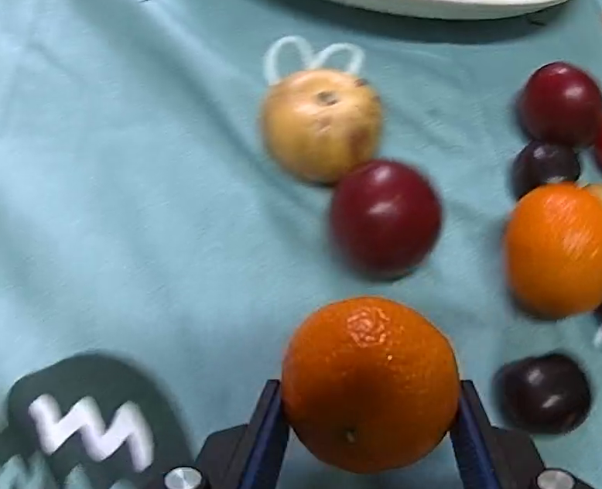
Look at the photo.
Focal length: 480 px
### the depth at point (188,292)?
That's 16.2 cm.

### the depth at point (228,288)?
That's 16.3 cm.

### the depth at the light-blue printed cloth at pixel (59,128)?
That's 19.1 cm.

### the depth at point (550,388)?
That's 12.8 cm.

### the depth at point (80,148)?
That's 18.6 cm.

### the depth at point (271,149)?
That's 16.8 cm.

